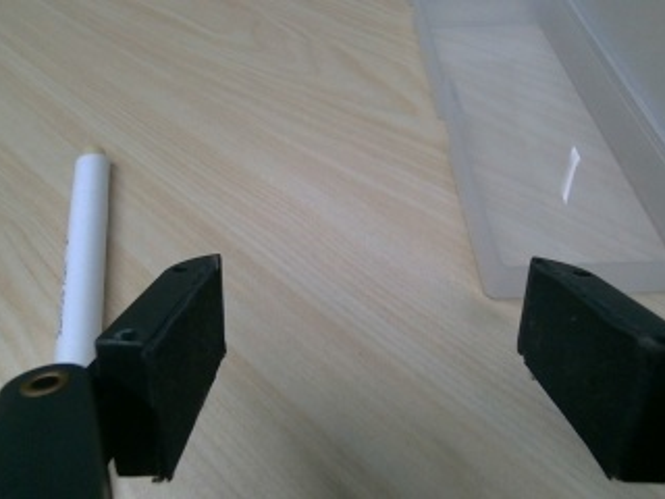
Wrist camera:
How far does the camera sit from point (x=514, y=34)? Round it. Say it as you would aloud.
Answer:
Twenty-four centimetres
Give the depth of point (x=125, y=75) relative to the camera. Round it. Say it as you would aloud.
Answer:
Twenty-three centimetres
What's the camera depth reading for point (x=562, y=358)? Round it. Say it as you would aloud.
Answer:
Nine centimetres
Which object has the greater depth, point (x=65, y=115) or point (x=94, y=190)?
Answer:
Point (x=65, y=115)
What's the distance to point (x=528, y=163) from the camera position? Round it. Say it as you would aloud.
Answer:
Nineteen centimetres
How far is point (x=94, y=190) from point (x=125, y=75)? Round it. Say it as you would aloud.
Answer:
Nine centimetres
